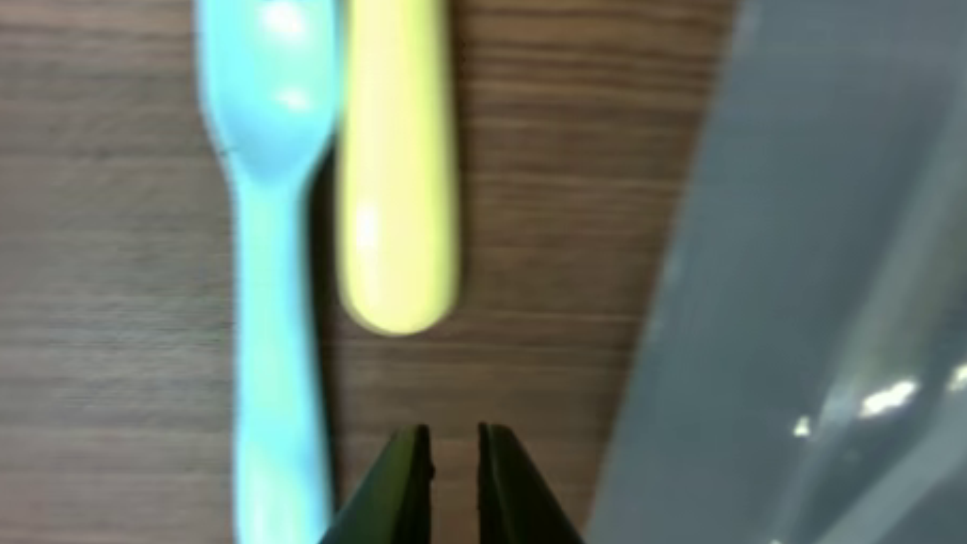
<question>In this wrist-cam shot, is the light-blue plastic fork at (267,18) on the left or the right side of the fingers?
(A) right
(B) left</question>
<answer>B</answer>
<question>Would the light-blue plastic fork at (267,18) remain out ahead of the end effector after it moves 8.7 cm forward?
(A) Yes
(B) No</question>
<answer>B</answer>
